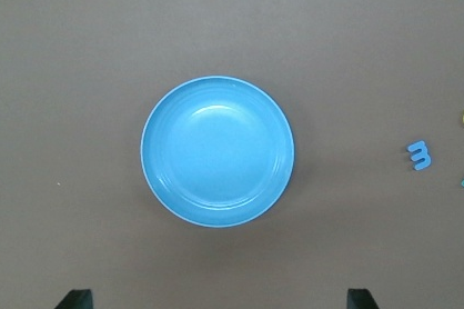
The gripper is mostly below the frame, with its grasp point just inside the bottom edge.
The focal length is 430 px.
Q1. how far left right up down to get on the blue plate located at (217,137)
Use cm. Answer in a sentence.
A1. The offset is 3.2 cm to the left and 2.5 cm up.

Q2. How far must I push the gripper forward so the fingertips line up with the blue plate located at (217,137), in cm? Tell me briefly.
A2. 40.9 cm or so.

